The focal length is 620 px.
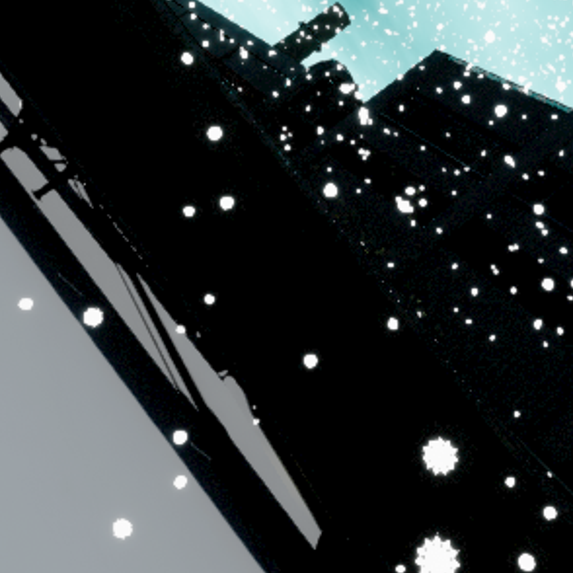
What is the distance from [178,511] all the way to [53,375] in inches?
90.0

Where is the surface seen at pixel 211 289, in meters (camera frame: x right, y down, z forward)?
(-1.12, 0.00, 9.95)

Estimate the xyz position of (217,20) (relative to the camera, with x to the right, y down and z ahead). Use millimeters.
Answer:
(-4222, -17108, 39348)

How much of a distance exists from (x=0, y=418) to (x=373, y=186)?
1976cm

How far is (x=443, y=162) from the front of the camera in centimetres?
2303

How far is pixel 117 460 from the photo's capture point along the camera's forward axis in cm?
754

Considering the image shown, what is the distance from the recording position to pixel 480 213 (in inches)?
818

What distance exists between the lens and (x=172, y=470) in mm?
8995

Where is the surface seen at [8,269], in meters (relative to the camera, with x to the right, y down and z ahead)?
(-3.70, -0.27, 8.79)

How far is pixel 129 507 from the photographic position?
6.93 metres

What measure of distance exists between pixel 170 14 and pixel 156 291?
8.28m

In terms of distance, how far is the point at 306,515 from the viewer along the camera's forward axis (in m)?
16.8

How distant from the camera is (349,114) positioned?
27.0 meters

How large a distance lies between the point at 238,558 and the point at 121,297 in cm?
691

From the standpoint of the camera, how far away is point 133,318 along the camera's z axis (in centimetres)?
1361

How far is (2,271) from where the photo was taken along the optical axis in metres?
8.54

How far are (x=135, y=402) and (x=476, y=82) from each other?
21038mm

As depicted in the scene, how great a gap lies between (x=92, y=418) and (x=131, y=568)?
85.5 inches
